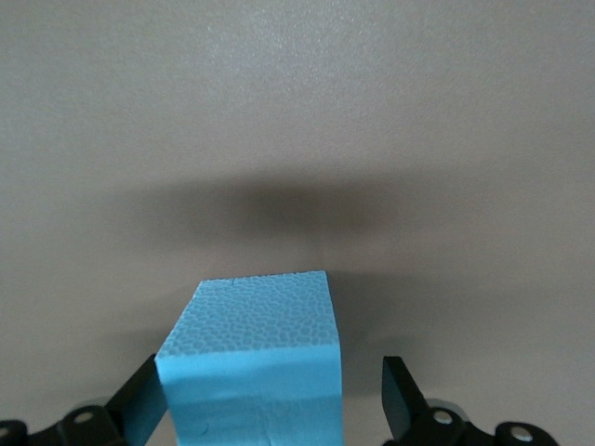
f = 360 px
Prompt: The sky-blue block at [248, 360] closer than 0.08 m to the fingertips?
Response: yes

